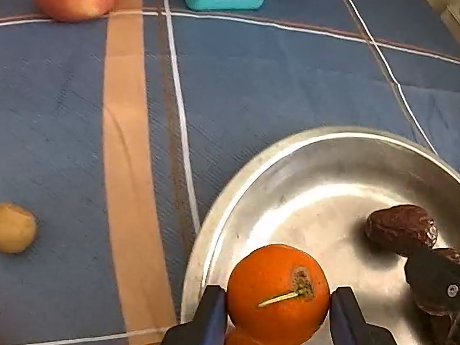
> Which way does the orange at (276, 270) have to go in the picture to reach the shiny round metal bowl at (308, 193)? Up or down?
up
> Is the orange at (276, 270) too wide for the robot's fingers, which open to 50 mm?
No
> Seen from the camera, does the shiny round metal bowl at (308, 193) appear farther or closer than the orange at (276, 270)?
farther
